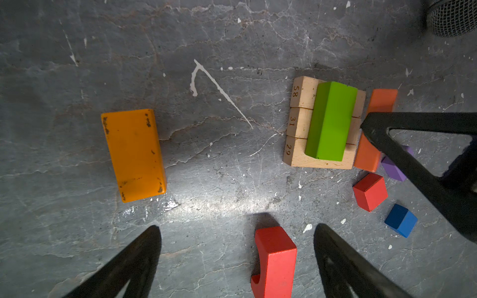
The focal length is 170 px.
1. Which side of the photo, bottom or top, should a crop start from so that the yellow-orange block at column 134, row 154 disappears before the orange-red block at column 382, row 99?
bottom
2. Which side of the photo is the orange-red block at column 382, row 99 on, right or left?
right
3. Put a dot at the midpoint of the orange-red block at column 382, row 99 and the yellow-orange block at column 134, row 154: is the yellow-orange block at column 134, row 154 to the dot's right or left?
left
4. If objects in the photo were listed from top to bottom, which of the yellow-orange block at column 134, row 154 or the orange-red block at column 382, row 99 would come earlier?
the orange-red block
5. Which direction, right or left in the image, do you nudge the green block at column 332, row 121 to move it nearer the yellow-orange block at column 134, row 154?
left
